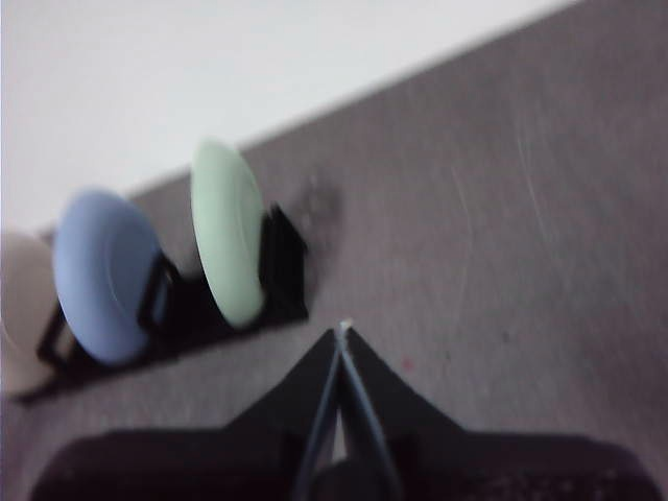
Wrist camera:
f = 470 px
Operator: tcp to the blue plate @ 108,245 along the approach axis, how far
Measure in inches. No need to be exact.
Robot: 13
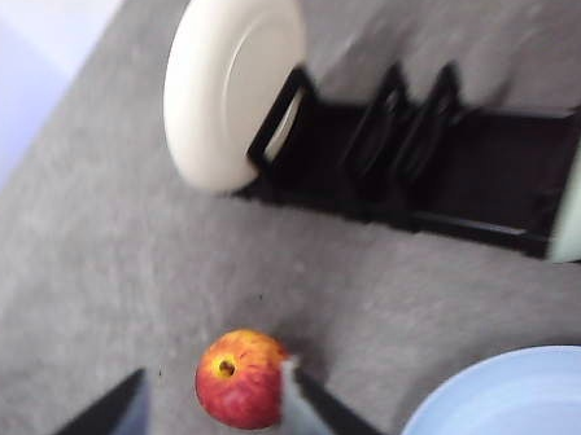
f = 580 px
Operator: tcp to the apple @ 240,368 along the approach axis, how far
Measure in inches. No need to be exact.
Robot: 10
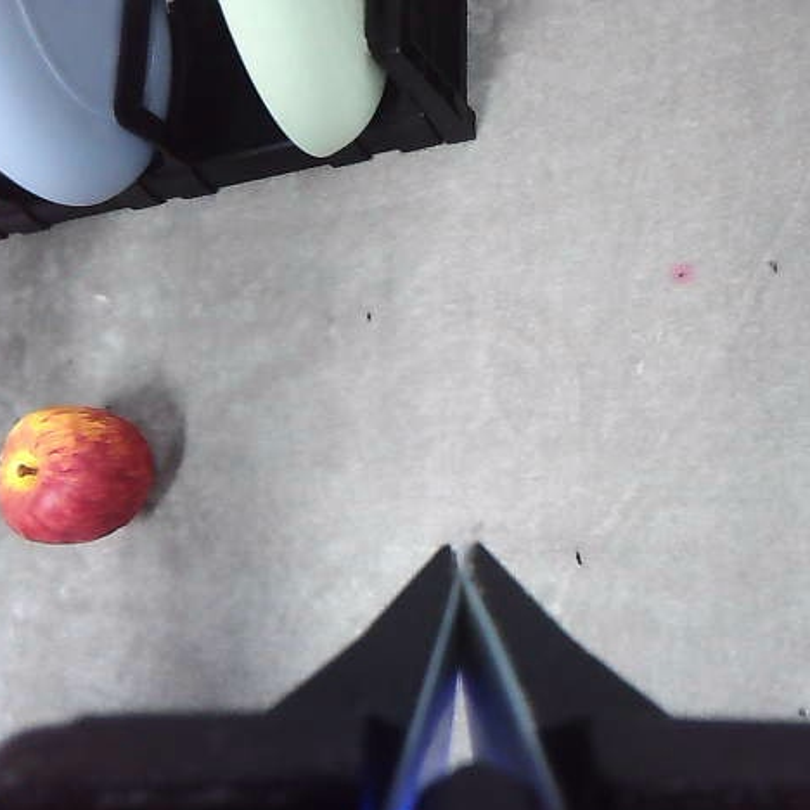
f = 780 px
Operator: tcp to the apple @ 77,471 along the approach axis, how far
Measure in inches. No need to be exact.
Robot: 10
